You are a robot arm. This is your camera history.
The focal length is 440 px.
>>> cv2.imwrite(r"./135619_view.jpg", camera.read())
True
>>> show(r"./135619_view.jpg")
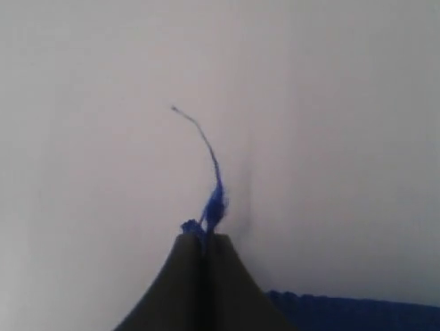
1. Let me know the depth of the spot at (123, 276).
14.7 cm
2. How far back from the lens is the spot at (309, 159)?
16.9 cm
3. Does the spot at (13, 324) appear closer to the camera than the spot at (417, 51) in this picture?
yes
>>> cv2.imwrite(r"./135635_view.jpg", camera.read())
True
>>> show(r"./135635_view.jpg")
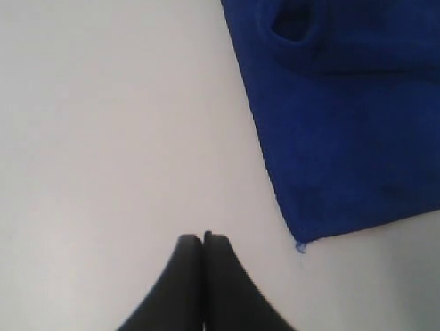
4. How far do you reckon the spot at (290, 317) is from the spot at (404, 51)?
22.3 cm
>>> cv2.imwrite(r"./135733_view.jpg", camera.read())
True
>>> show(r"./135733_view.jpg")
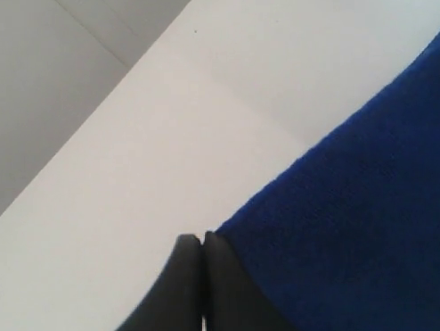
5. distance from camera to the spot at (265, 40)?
43.5 cm
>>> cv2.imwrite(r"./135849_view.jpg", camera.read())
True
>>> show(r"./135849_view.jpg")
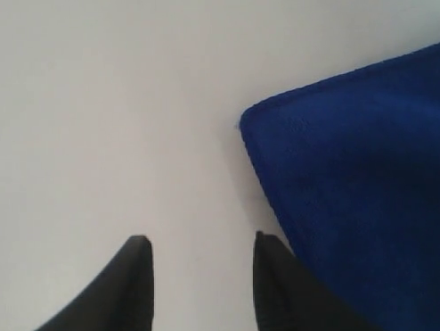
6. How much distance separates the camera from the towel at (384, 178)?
20.1 cm
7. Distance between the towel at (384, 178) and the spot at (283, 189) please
4.4 cm
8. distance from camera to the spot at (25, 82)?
23.2 cm
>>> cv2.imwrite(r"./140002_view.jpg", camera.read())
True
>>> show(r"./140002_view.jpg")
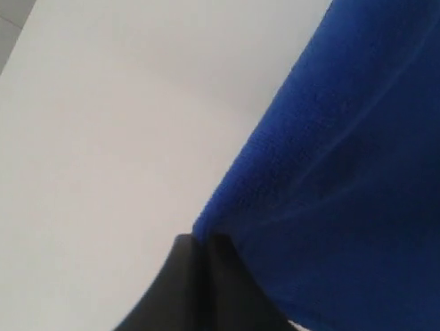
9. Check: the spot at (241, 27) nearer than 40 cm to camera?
yes
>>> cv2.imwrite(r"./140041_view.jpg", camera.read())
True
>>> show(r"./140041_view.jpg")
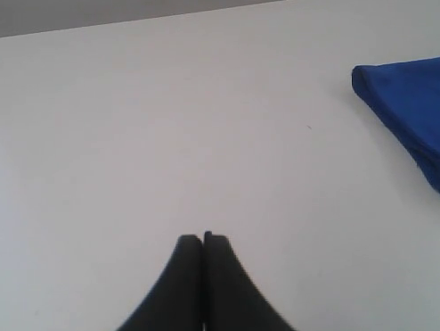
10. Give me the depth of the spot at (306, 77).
49.8 cm
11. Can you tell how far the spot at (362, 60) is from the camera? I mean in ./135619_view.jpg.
18.8 cm
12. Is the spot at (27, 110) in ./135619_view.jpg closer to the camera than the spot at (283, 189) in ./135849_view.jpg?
yes
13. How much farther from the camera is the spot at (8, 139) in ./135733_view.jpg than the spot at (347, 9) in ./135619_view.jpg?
60.9 cm
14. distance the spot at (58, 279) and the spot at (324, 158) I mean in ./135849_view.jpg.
13.8 cm
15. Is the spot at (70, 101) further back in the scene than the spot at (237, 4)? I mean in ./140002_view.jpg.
yes
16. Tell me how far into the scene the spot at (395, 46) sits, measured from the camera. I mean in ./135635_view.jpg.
35.6 cm
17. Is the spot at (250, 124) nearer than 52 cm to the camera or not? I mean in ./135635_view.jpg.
yes
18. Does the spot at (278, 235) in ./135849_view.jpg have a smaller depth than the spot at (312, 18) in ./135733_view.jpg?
yes
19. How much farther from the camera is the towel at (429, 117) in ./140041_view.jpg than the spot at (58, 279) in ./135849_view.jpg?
19.2 cm
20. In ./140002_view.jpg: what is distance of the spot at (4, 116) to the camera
43.5 cm
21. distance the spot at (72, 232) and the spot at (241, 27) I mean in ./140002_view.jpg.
21.1 cm
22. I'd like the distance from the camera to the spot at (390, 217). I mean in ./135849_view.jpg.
19.6 cm
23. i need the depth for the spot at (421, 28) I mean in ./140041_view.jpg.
57.2 cm
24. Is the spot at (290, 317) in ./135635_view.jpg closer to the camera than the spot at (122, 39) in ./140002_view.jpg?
yes
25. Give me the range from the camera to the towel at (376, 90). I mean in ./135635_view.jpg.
35.8 cm
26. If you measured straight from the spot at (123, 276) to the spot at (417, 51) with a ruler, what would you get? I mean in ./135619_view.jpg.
15.2 cm
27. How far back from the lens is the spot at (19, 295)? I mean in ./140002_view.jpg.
37.1 cm
